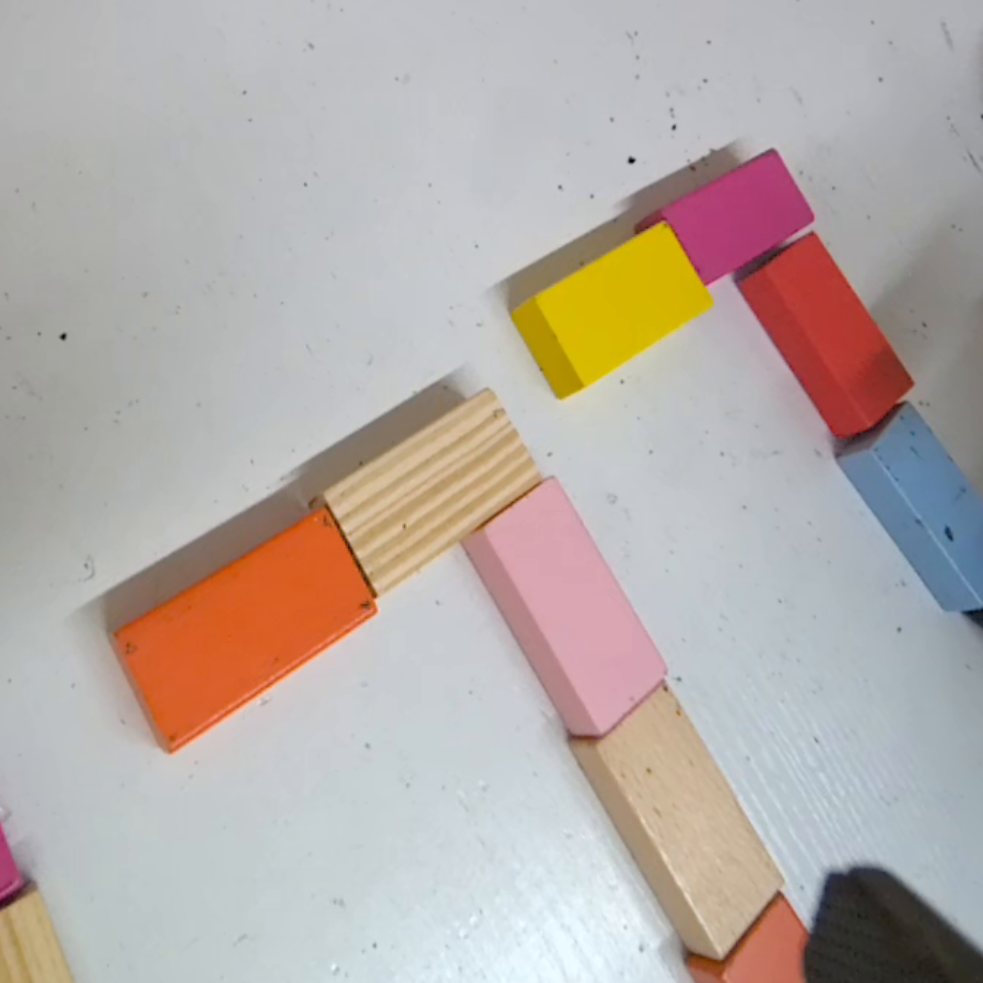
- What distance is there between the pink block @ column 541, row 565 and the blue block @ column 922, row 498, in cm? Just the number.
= 14.7
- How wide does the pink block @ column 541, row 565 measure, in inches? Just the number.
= 1.2
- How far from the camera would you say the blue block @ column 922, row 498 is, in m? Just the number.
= 0.321
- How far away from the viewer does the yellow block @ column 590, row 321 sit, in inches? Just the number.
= 11.6
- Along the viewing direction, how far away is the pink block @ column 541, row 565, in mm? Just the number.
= 265
